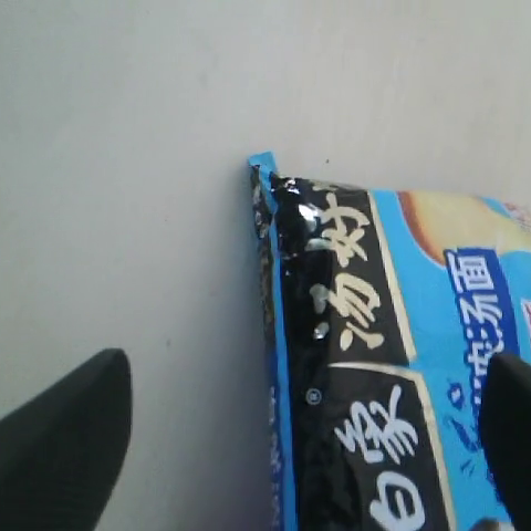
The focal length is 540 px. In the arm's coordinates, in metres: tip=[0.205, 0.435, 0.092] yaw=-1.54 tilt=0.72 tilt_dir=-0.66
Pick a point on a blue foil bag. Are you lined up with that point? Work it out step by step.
Blue foil bag: at (430, 333)
Spot straight below the gripper: (182, 367)
Gap right in the image ≈ 0.067 m
Gap up in the image ≈ 0.014 m
Image right, in the arm's axes = (cos(yaw), sin(yaw)) = (cos(-1.54), sin(-1.54)) = (0.031, -1.000)
Image up, in the arm's axes = (-sin(yaw), cos(yaw)) = (1.000, 0.031)
Move = gap right × image right + gap up × image up = 0.067 × (0.031, -1.000) + 0.014 × (1.000, 0.031) = (0.016, -0.067) m
New position = tip + move = (0.205, 0.435) + (0.016, -0.067) = (0.221, 0.368) m
Distance to move = √(0.016² + (-0.067)²) = 0.069 m
Lined up (within 0.02 m)? 0.069 ≥ 0.02, so no
